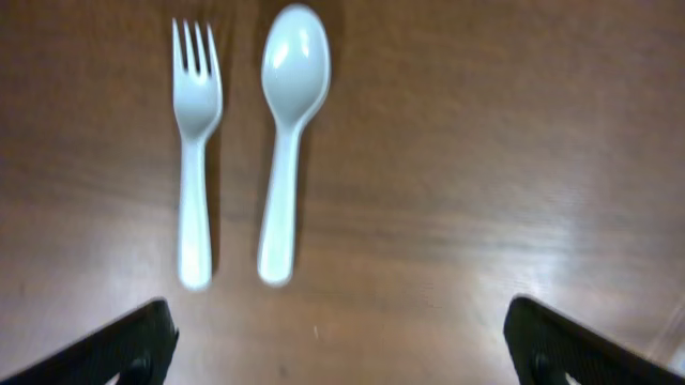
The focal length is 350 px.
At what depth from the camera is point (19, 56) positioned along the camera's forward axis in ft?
0.60

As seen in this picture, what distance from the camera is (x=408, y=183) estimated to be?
201 mm

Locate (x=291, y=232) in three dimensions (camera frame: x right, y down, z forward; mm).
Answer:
(-32, 24, 213)

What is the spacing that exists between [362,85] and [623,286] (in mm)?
212

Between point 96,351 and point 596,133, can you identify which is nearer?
point 96,351

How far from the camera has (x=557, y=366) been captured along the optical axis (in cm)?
7.5

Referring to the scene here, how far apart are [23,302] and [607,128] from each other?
396 mm

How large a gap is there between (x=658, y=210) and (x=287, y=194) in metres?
0.22

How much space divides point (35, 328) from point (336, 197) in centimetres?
25.6

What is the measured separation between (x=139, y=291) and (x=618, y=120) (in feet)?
1.03

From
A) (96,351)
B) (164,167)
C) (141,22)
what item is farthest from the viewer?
(164,167)

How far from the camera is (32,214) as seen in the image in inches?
8.67

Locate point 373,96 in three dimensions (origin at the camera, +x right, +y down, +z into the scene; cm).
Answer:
(1.5, -5.1, 18.2)

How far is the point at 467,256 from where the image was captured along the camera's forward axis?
8.60 inches

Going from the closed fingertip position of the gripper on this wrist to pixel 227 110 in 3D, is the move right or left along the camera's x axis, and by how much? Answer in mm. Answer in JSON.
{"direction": "left", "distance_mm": 63}

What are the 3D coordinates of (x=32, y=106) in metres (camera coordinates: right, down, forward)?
(-0.175, -0.049, 0.193)

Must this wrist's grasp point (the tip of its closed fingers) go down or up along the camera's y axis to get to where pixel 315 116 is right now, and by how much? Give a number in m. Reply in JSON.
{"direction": "up", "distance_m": 0.076}

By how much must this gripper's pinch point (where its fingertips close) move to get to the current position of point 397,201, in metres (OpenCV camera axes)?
(0.032, -0.029, 0.110)

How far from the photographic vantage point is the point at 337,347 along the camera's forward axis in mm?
254

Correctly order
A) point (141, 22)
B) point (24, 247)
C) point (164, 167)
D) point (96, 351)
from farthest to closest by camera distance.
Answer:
point (24, 247) > point (164, 167) > point (141, 22) > point (96, 351)

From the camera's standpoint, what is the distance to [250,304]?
0.24 m

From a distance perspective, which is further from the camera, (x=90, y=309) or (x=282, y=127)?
(x=90, y=309)

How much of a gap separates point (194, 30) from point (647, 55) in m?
0.22

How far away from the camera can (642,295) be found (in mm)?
225

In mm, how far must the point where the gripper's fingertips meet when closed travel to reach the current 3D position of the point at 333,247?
125

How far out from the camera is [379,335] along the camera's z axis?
0.813 ft

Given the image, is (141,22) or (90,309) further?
(90,309)
